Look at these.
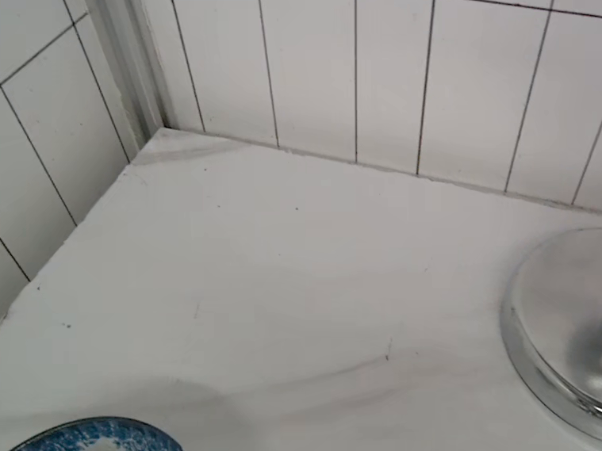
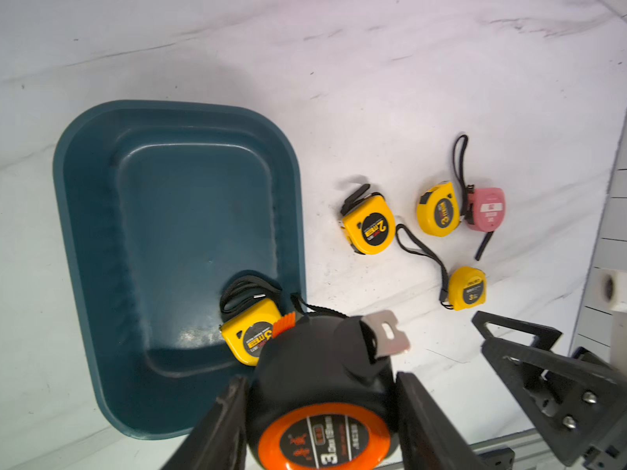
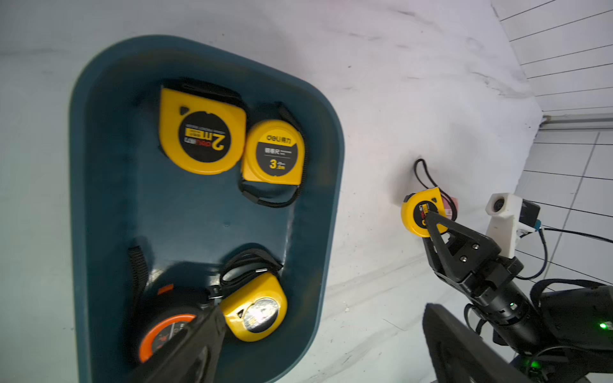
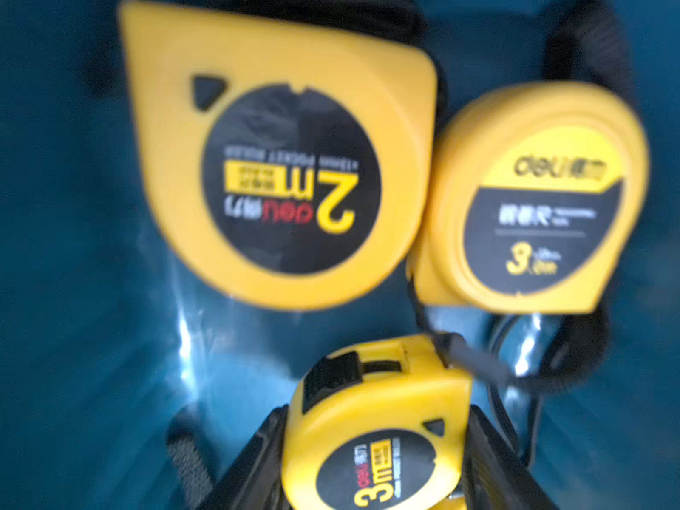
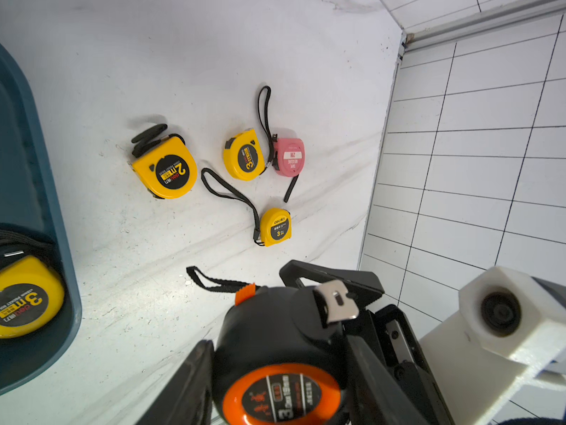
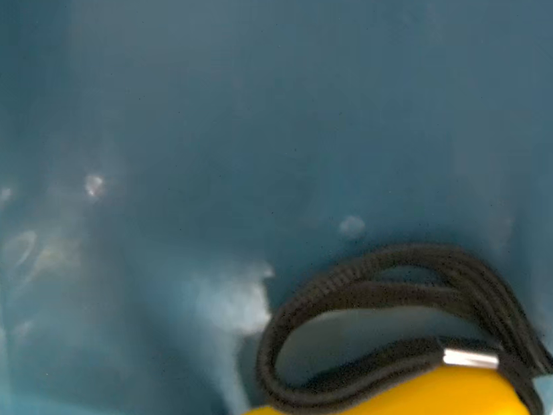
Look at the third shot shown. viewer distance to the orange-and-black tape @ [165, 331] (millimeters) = 165
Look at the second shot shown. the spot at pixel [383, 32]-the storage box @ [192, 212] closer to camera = storage box @ [192, 212]
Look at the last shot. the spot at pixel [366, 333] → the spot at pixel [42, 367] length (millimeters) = 63
